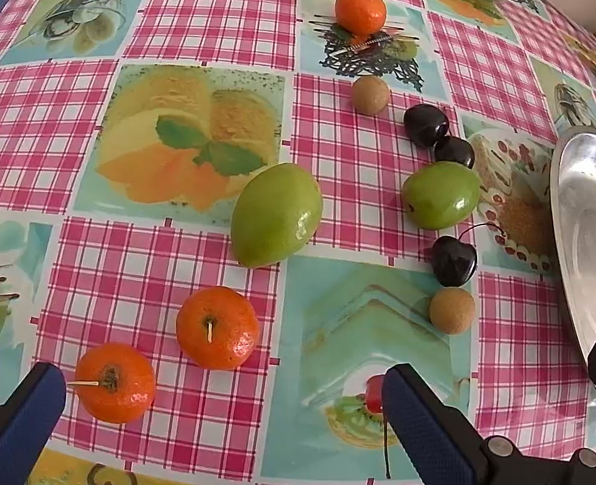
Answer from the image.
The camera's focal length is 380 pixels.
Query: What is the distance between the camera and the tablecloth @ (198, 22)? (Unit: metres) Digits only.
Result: 0.25
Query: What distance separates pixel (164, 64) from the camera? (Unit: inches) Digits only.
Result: 9
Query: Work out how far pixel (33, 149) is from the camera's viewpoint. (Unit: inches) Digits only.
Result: 8
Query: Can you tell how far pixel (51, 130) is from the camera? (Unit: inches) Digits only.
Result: 8
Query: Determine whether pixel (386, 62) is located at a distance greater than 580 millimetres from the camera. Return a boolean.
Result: False
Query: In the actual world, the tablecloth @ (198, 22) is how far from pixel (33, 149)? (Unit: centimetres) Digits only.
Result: 16
